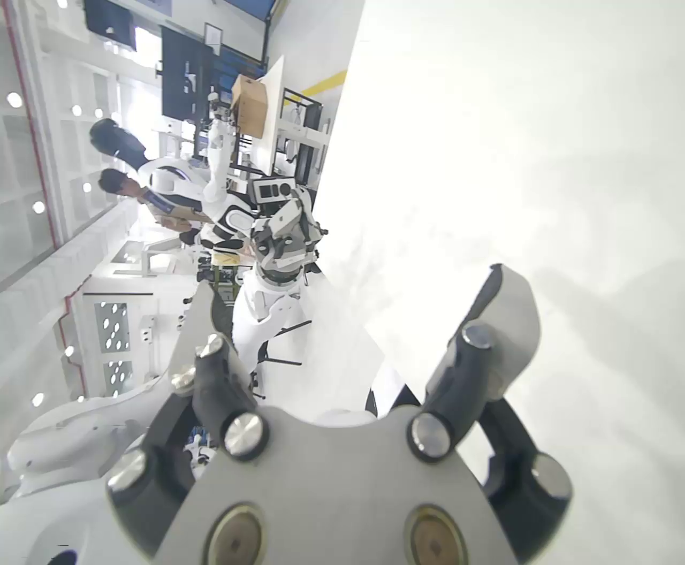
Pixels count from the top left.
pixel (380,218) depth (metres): 0.41
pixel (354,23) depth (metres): 1.84
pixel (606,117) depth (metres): 0.18
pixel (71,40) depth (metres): 3.60
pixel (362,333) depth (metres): 1.68
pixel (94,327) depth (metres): 4.27
